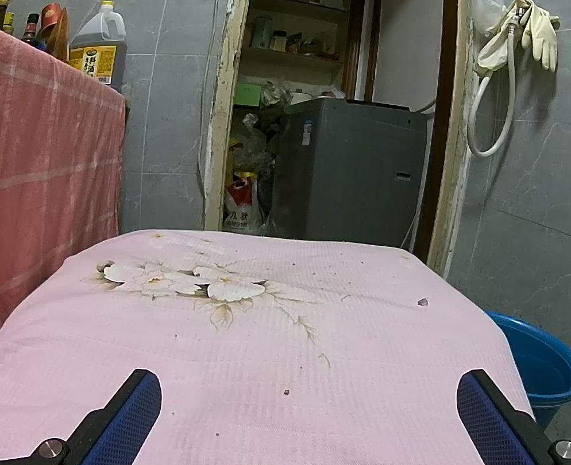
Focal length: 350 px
| the point at 386,403 camera depth (mm) | 174 |
| the point at 356,391 camera distance (mm) | 183 |
| camera range to the point at 244,414 (mm) | 159 |
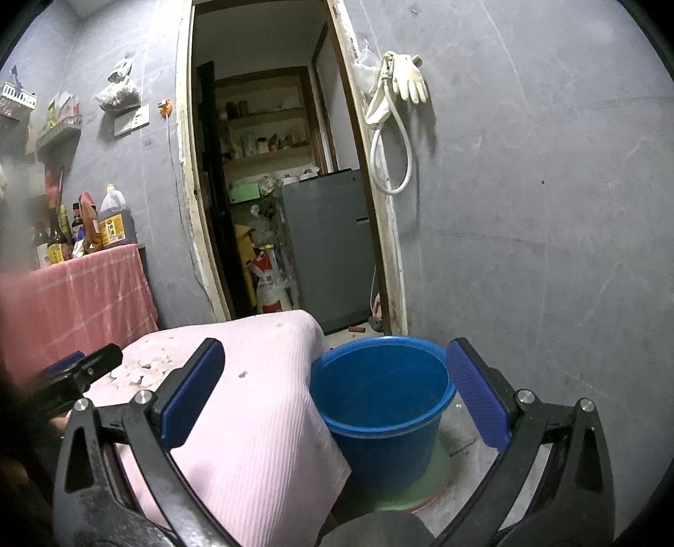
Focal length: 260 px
| the point at 473,69 camera depth (mm) | 449 |
| the point at 398,268 camera distance (mm) | 1023 |
| camera range to the point at 206,130 (mm) | 1454 |
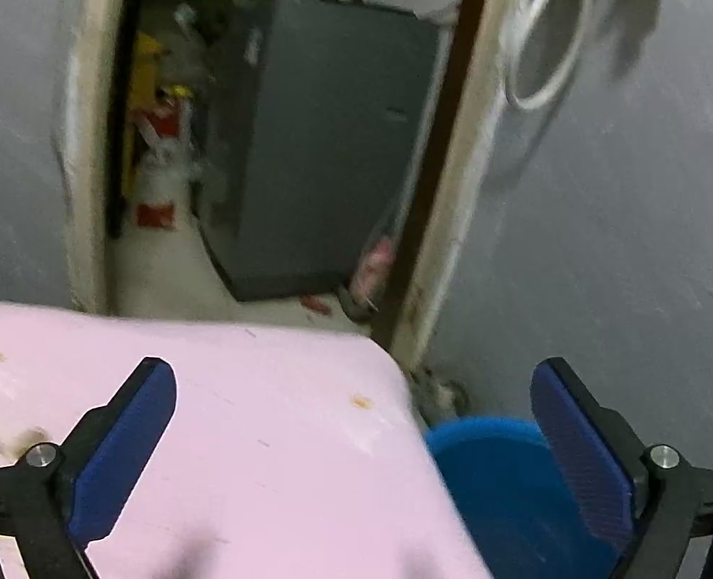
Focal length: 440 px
| the point at 194,63 camera depth (mm) | 1334 |
| the point at 583,143 camera distance (mm) | 708 |
| camera range to the point at 311,338 (mm) | 354 |
